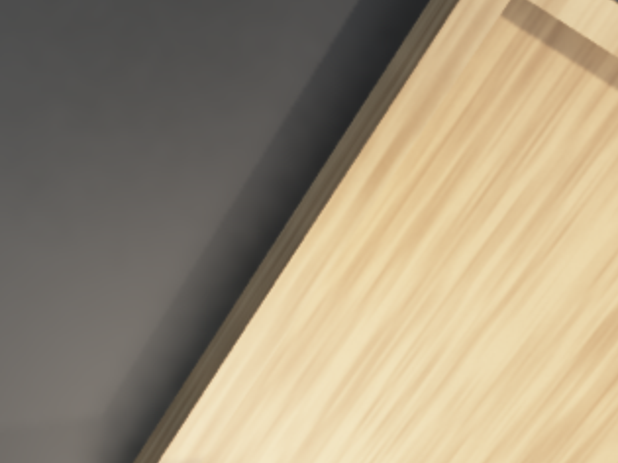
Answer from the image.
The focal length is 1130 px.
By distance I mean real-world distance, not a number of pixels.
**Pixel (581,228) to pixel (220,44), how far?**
3.1 inches

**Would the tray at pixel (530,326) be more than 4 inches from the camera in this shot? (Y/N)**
Y

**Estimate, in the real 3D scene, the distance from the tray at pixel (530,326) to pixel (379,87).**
2.3 inches

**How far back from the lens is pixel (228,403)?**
8.4 inches

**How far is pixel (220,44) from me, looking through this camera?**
8.3 inches

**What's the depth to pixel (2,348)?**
9.2 inches

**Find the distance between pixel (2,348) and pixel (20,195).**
1.3 inches

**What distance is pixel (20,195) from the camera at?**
8.7 inches

